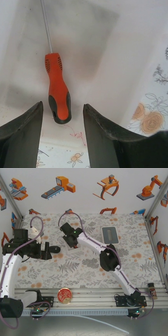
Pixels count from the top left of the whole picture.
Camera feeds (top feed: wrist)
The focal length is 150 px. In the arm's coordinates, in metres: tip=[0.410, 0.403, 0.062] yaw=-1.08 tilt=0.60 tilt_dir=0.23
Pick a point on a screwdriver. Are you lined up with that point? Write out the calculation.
Screwdriver: at (58, 91)
Spot straight below the gripper: (60, 100)
Offset right in the image: about -0.002 m
Offset up in the image: about 0.010 m
Image right, in the arm's axes = (cos(yaw), sin(yaw)) = (cos(-1.08), sin(-1.08)) = (0.471, -0.882)
Image up, in the arm's axes = (-sin(yaw), cos(yaw)) = (0.882, 0.471)
Move = offset right * image right + offset up * image up = -0.002 * (0.471, -0.882) + 0.010 * (0.882, 0.471) = (0.008, 0.006) m
Goal = tip + move = (0.410, 0.403) + (0.008, 0.006) = (0.418, 0.409) m
Distance to move = sqrt(0.008^2 + 0.006^2) = 0.010 m
Lined up (within 0.02 m)? 0.010 < 0.02, so yes
